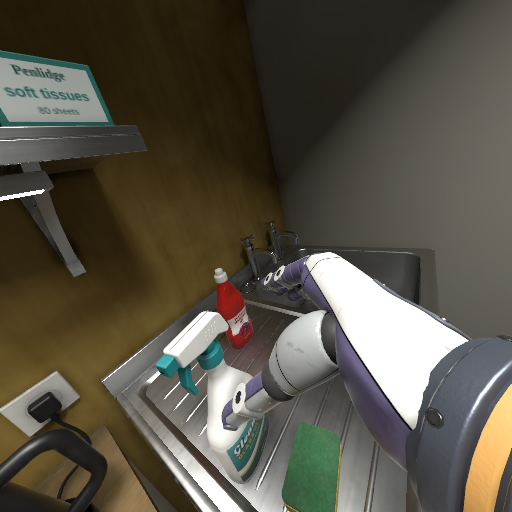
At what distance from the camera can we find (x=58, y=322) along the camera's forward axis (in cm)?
41.8

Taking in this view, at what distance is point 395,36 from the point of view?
1.980 ft

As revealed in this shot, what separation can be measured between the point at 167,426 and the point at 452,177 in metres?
1.044

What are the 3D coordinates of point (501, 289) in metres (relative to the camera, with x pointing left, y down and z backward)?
(-0.871, 0.119, -0.725)

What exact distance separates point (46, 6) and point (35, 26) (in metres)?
0.050

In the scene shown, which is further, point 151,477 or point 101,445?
point 151,477

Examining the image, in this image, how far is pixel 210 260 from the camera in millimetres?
720

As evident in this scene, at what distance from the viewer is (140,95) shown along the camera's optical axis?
1.688ft

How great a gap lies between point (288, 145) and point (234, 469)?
1032 millimetres

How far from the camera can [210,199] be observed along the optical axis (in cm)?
70.5

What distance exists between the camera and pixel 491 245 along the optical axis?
0.689 m

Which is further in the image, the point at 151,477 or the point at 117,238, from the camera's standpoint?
the point at 151,477

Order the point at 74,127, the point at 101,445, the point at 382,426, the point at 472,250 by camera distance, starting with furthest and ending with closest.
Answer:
the point at 472,250, the point at 101,445, the point at 74,127, the point at 382,426

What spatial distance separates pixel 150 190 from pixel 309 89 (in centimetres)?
71.0

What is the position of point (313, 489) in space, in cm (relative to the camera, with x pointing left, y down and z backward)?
(-7.4, 30.1, -26.4)

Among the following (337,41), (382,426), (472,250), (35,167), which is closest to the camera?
(382,426)

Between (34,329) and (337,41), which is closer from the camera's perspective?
(34,329)

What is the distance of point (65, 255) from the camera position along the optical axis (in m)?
0.405

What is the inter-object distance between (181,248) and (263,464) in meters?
0.525

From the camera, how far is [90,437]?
470 millimetres

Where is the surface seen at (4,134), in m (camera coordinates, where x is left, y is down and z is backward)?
(0.247, -0.119, -0.201)

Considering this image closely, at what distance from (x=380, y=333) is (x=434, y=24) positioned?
0.928 metres

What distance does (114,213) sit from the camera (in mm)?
484
